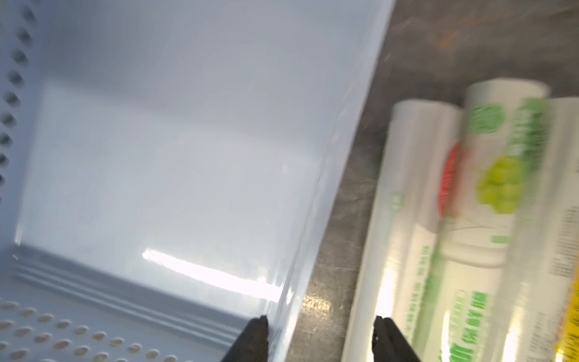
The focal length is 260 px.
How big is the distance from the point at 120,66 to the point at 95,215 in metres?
0.116

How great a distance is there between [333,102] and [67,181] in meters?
0.227

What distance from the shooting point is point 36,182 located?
0.793 feet

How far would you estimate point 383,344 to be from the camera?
7.8cm

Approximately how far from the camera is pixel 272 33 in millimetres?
212

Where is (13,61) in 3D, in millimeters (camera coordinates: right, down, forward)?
(-192, -78, 209)

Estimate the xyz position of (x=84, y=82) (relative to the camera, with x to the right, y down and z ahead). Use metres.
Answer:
(-0.162, -0.073, 0.231)

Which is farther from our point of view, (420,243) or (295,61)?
(295,61)

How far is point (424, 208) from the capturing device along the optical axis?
170 mm

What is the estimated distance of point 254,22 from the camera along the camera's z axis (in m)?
0.213

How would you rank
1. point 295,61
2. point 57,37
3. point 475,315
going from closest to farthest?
point 475,315
point 295,61
point 57,37

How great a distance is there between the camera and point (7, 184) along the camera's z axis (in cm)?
23.3

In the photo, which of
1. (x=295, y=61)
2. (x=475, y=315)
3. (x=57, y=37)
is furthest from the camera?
(x=57, y=37)

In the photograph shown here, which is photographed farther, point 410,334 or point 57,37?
point 57,37

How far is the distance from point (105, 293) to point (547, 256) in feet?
1.122

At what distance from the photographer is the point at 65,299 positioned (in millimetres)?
237

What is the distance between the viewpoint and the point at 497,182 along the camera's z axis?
160 mm

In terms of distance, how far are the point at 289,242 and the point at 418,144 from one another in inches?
4.85

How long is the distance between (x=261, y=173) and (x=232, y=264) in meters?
0.076

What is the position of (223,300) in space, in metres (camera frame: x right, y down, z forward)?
(-0.055, 0.096, 0.232)

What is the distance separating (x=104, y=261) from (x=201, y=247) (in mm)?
83

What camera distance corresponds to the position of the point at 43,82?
23.5 cm
